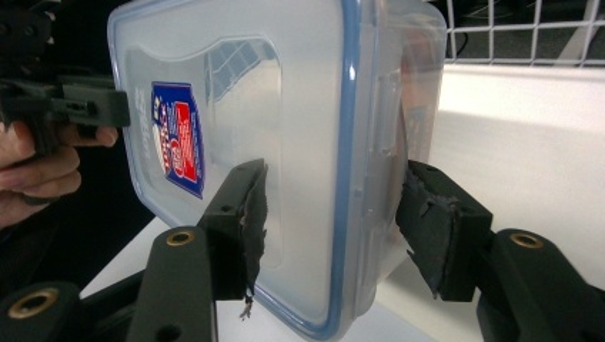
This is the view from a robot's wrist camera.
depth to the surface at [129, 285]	6 centimeters.
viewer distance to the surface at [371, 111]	8 centimeters.
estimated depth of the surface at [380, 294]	33 centimeters.
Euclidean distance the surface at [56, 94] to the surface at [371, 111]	21 centimeters.
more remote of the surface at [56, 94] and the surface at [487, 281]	The surface at [56, 94].
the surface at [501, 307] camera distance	6 centimeters.
